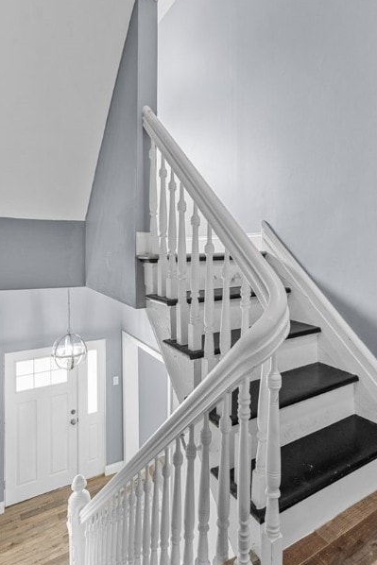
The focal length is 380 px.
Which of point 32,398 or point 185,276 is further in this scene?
point 32,398

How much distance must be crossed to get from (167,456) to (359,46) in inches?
82.4

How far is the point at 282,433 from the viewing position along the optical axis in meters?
1.61

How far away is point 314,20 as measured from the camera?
211cm

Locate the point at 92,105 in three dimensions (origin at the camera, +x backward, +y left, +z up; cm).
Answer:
(-210, 53, 98)

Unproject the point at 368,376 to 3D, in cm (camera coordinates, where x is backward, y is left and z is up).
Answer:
(-179, -86, -45)

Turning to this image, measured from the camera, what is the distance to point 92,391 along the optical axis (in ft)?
18.3

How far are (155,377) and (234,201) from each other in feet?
9.99

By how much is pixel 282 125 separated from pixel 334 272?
1020 mm

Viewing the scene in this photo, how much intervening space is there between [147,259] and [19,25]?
119 centimetres

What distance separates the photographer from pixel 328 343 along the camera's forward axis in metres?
2.00

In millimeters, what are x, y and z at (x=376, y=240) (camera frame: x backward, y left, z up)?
(-1810, -912, 204)

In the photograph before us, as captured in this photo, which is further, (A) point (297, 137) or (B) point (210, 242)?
(A) point (297, 137)

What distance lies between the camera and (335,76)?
1.99 metres

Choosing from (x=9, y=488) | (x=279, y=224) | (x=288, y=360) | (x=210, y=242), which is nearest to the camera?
(x=210, y=242)

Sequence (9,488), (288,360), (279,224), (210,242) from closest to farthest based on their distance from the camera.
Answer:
(210,242) < (288,360) < (279,224) < (9,488)

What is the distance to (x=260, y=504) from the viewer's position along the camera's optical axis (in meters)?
1.25

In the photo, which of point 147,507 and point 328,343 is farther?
point 328,343

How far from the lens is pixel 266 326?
102 centimetres

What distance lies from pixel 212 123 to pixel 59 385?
4.05m

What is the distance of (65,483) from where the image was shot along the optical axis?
539cm

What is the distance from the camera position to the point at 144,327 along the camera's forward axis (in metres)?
4.74

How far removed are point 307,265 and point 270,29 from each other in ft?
5.25
